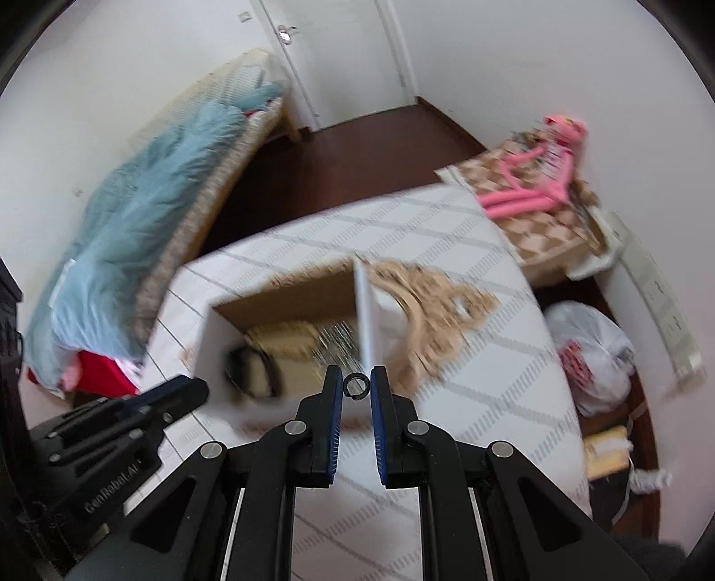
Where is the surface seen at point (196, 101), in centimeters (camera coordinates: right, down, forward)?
(-126.2, -160.3, 146.4)

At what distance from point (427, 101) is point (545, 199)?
5.585ft

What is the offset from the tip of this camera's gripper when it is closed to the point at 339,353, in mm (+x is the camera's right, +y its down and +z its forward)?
(-17, 13, 144)

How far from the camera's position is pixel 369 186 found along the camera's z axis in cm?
126.7

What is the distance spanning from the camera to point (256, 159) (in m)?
2.074

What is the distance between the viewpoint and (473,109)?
3.258 feet

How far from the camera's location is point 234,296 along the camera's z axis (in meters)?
0.272

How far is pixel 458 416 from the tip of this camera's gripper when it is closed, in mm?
130

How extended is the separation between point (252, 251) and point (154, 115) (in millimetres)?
2422

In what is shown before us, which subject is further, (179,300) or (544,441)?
(179,300)

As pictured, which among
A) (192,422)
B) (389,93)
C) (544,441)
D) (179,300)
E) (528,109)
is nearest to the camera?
(544,441)

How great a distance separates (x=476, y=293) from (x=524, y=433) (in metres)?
0.149

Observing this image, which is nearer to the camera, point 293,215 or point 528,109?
point 528,109

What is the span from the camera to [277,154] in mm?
1968

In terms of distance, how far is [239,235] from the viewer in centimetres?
136.4

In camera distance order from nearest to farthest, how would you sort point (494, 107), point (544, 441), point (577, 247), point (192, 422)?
point (544, 441)
point (192, 422)
point (577, 247)
point (494, 107)

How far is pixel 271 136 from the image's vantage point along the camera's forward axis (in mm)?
2013

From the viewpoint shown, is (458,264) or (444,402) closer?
(444,402)

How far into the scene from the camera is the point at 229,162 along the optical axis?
0.920 m

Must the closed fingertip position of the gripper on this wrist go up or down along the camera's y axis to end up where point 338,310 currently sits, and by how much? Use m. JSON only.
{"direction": "up", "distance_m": 0.030}

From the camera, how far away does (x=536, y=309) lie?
234 mm

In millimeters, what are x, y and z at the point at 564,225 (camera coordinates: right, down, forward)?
(532, -201, 533)

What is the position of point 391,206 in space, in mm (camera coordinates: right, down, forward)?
(53, -144, 387)

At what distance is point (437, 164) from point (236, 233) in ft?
3.697

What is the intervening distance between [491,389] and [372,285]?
0.562 feet

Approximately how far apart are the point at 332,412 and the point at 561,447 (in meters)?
0.210

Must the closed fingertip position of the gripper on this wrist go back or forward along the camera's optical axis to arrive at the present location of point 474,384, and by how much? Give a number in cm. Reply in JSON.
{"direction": "forward", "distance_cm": 8.9}
